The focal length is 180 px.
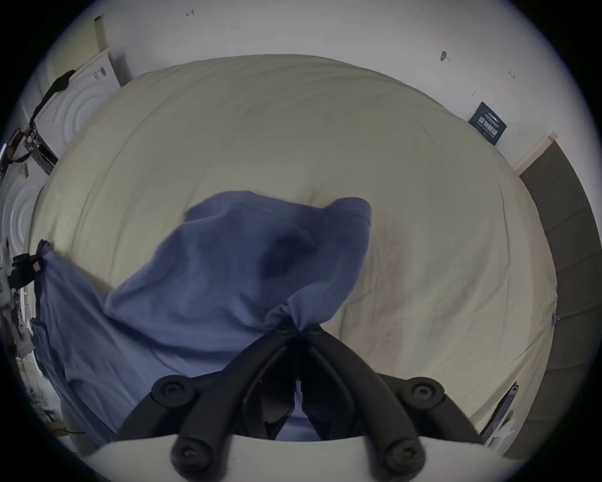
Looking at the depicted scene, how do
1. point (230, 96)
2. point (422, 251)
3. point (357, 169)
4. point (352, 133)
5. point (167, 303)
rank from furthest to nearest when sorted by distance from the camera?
point (230, 96), point (352, 133), point (357, 169), point (422, 251), point (167, 303)

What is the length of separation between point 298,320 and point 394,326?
84 millimetres

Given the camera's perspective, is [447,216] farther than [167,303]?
Yes

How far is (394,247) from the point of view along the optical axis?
14.4 centimetres

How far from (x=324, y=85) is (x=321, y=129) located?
0.168m

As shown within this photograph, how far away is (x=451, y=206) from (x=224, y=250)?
0.255m

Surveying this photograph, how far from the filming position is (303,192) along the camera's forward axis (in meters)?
0.155

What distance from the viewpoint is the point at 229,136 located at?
17.7cm

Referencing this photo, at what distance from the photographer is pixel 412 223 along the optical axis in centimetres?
15.4

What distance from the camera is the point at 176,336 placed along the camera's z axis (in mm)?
102

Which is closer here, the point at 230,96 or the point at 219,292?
the point at 219,292

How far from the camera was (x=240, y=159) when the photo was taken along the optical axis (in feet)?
0.539

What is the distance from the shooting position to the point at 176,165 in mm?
159

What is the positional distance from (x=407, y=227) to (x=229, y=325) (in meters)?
0.172

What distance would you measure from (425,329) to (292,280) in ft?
0.415

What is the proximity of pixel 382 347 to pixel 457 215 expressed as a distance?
0.183 metres

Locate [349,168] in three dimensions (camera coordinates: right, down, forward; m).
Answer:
(0.050, -0.075, 0.170)

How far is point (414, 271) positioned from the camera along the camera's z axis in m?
0.138

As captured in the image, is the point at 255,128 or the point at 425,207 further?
the point at 255,128

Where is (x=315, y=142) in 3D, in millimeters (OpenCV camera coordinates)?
(17, -110, 180)

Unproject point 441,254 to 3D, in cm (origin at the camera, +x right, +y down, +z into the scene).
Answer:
(14.3, 1.4, 14.5)

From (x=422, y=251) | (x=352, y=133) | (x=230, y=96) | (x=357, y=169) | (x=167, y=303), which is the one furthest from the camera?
(x=230, y=96)

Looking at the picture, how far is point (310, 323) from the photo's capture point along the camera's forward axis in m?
0.098
